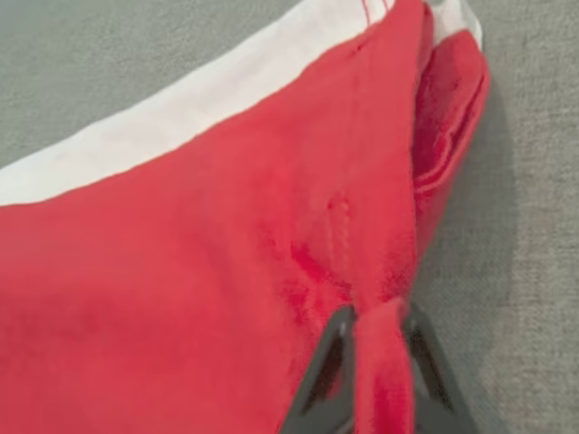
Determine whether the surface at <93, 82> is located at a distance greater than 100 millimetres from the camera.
Yes.
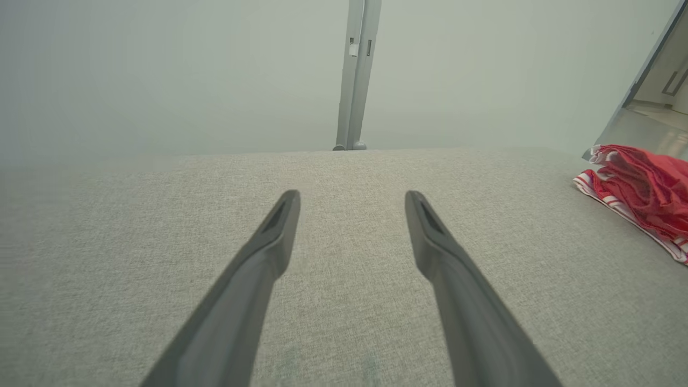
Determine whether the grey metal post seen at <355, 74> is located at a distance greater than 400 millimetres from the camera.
Yes.
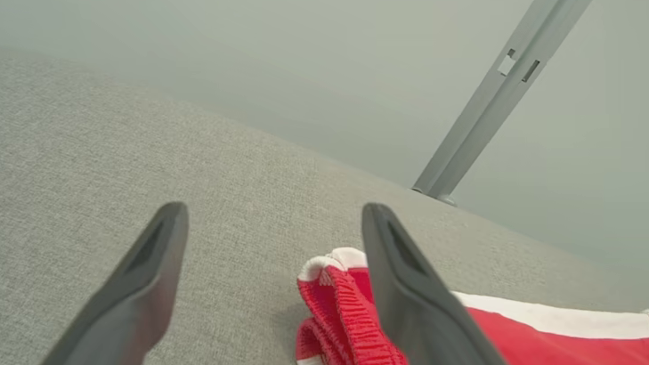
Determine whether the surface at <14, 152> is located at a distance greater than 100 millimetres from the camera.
Yes.
